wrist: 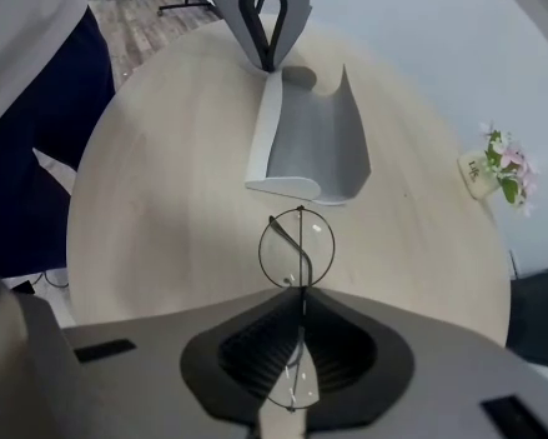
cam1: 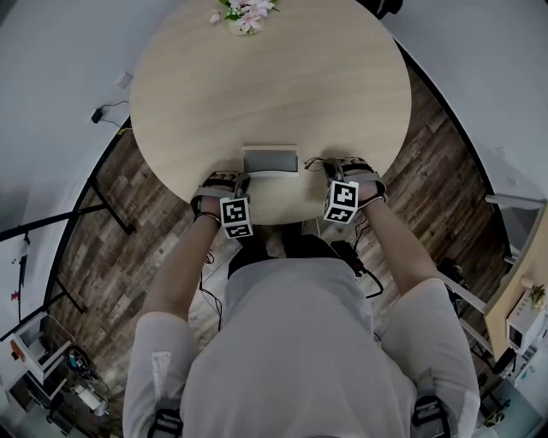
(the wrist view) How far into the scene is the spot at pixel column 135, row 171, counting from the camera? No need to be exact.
129 mm or so.
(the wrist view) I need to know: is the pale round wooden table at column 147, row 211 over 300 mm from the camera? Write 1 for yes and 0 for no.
0
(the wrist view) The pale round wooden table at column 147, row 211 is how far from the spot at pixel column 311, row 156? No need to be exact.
Roughly 153 mm.
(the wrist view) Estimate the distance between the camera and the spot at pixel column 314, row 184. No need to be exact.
Estimated at 146 mm.
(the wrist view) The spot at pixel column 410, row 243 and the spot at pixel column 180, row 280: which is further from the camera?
The spot at pixel column 410, row 243 is further.
